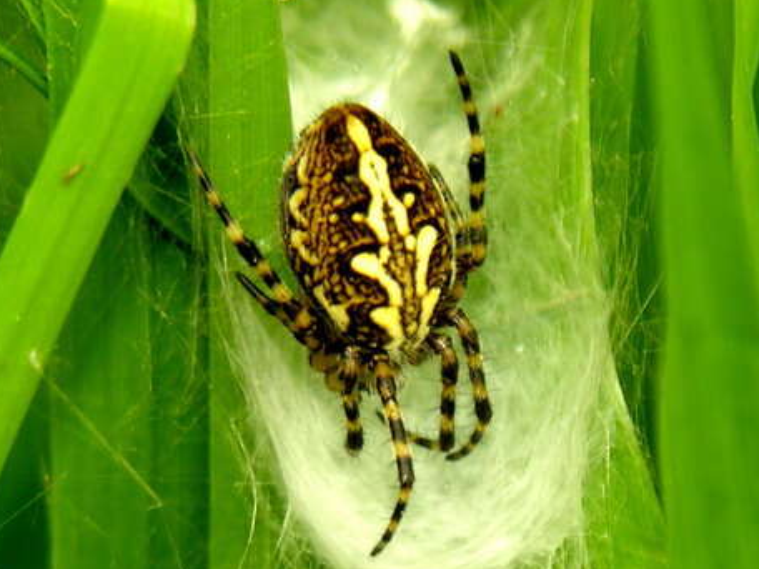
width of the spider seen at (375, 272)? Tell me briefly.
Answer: Roughly 11 mm.
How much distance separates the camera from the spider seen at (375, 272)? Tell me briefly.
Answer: Estimated at 75 mm.
